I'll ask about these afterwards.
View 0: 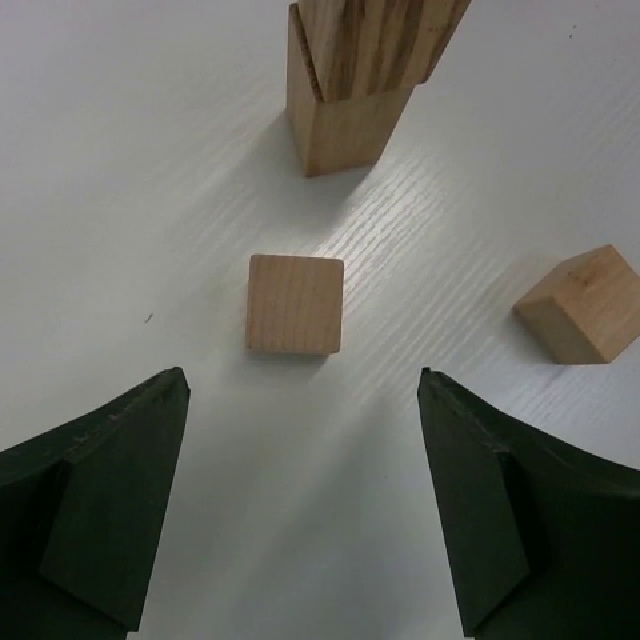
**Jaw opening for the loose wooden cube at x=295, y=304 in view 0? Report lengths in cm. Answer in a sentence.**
It measures about 2.9 cm.

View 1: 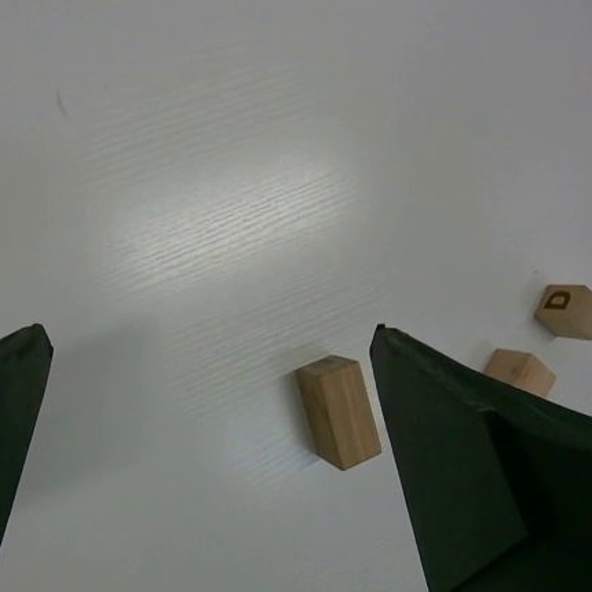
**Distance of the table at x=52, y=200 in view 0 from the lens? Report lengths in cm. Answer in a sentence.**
It's about 18.7 cm away.

